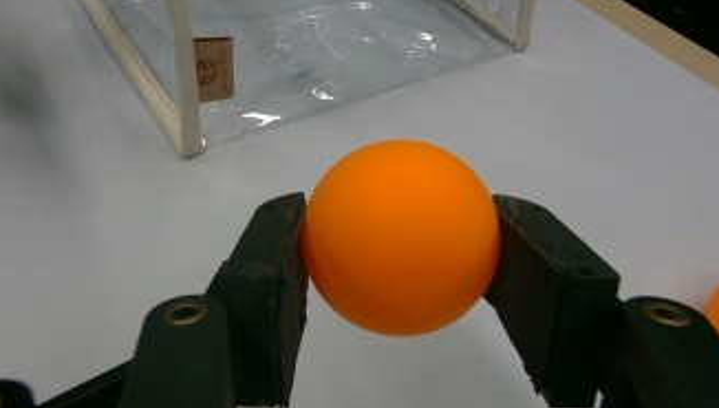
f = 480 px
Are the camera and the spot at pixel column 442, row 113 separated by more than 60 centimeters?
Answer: no
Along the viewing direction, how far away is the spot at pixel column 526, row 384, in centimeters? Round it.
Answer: approximately 18 centimeters
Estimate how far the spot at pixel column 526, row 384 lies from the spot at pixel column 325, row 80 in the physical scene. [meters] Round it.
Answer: approximately 0.20 meters
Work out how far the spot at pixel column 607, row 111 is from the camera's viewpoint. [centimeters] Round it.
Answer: approximately 31 centimeters
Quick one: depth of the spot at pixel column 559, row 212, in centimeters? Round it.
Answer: approximately 24 centimeters
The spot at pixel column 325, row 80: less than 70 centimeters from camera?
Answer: yes
